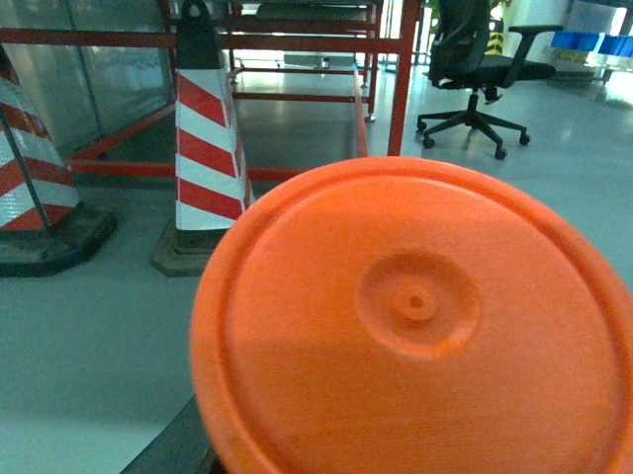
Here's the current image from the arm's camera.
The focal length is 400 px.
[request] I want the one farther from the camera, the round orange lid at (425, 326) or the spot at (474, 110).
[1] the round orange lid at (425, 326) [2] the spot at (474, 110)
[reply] [2]
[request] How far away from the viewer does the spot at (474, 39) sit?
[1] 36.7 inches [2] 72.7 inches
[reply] [2]
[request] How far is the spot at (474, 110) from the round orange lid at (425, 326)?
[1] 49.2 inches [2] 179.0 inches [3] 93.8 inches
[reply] [3]
